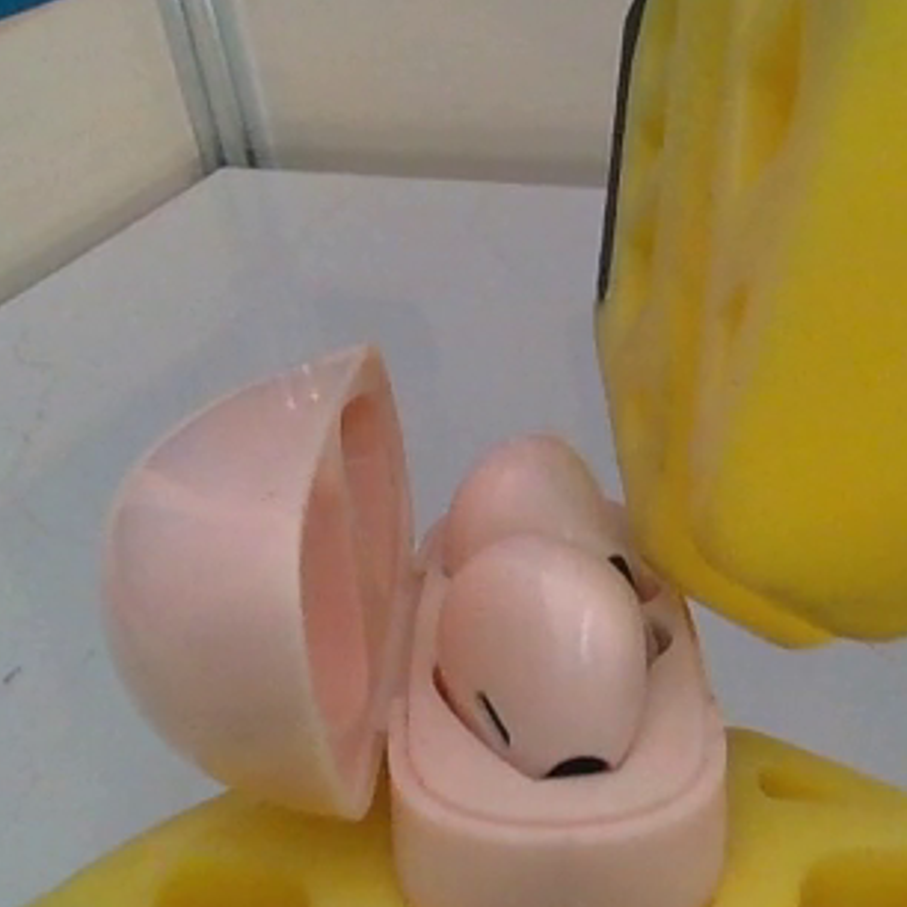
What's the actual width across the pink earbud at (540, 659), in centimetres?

1.3 centimetres

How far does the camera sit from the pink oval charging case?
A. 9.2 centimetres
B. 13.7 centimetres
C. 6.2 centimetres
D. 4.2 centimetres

C

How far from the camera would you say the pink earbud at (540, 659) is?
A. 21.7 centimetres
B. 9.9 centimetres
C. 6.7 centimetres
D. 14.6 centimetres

C

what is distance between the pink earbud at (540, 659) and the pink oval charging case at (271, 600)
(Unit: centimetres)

1.6 centimetres

